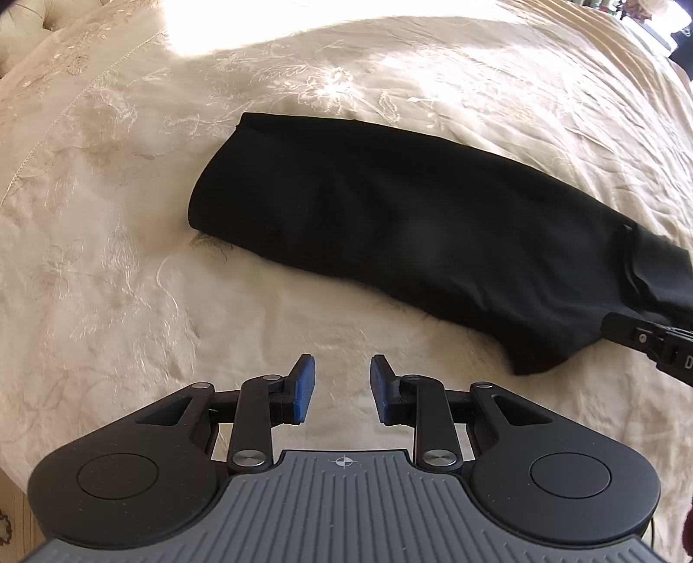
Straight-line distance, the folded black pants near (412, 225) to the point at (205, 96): 28.7 centimetres.
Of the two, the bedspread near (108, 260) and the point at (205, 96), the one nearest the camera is the bedspread near (108, 260).
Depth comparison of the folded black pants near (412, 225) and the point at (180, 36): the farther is the point at (180, 36).
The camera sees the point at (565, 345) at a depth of 22.1 centimetres.
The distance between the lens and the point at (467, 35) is 40.9 centimetres.
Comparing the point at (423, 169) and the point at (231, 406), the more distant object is the point at (423, 169).
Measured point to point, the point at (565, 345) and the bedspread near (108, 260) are 40.8 centimetres apart.
